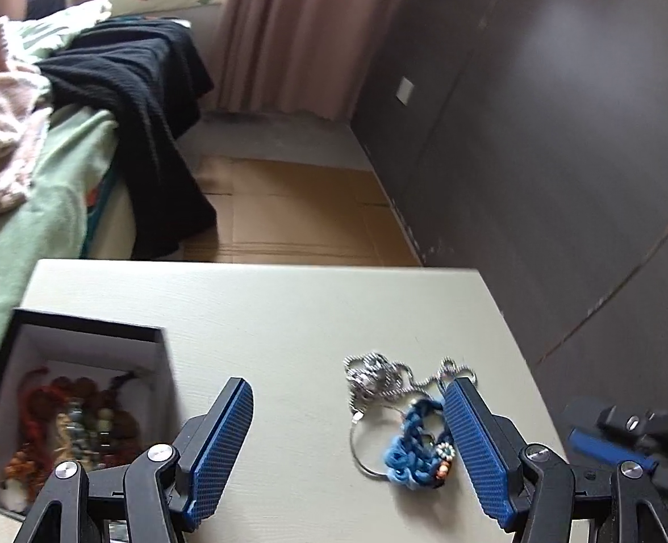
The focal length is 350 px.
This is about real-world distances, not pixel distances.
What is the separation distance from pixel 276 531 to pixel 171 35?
42.98 inches

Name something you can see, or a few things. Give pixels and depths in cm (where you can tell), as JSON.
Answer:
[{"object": "black box", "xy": [78, 407], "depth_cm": 13.9}, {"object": "silver chain", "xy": [381, 379]}, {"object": "blue braided bracelet", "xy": [416, 450]}, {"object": "pale bench", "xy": [299, 316], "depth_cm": 26.0}]

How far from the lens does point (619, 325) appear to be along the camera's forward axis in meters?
0.44

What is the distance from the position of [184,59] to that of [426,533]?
1130mm

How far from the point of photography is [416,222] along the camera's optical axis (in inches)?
41.87

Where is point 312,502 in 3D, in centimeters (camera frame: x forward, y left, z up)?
(17.0, 1.4, -13.3)

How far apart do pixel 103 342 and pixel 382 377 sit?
182mm

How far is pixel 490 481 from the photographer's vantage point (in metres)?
0.07

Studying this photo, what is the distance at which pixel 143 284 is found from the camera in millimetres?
240

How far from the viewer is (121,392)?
0.17 meters

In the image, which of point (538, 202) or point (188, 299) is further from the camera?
point (538, 202)

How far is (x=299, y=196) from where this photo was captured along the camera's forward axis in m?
1.11

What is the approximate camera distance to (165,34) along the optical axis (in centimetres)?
71.8

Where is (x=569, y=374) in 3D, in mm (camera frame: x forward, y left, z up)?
(529, -442, -189)

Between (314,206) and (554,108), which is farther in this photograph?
(314,206)

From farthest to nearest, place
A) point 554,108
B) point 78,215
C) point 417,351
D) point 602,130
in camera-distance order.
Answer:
point 554,108 → point 602,130 → point 78,215 → point 417,351

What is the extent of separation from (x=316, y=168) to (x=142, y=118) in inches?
31.57

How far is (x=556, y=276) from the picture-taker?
1.897ft
